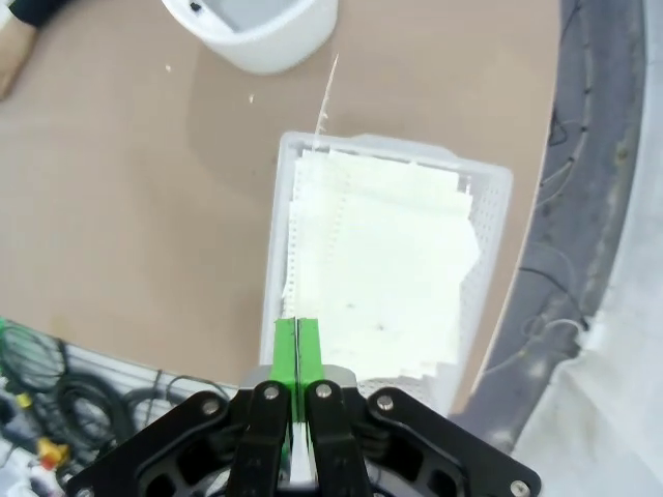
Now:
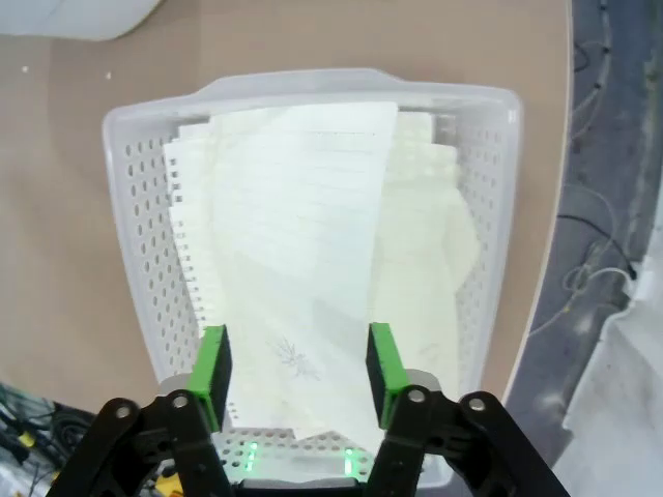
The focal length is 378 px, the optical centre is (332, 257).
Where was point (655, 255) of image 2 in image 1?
[608, 311]
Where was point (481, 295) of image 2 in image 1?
[477, 280]
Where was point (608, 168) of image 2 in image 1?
[572, 231]
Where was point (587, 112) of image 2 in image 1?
[560, 181]
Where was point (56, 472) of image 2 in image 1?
[45, 439]
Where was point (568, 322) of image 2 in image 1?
[522, 365]
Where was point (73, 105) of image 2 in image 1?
[213, 111]
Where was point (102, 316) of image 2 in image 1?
[190, 277]
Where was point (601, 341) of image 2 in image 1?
[551, 384]
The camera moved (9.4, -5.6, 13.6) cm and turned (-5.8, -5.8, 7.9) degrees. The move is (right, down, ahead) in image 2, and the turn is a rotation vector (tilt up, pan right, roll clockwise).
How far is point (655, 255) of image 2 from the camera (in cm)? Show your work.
Same point in image 1: (608, 311)
Lens distortion: too large to triangulate
Estimated depth: about 99.3 cm
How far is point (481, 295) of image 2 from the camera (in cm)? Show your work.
Same point in image 1: (477, 280)
Lens distortion: too large to triangulate
Estimated depth: about 20.3 cm
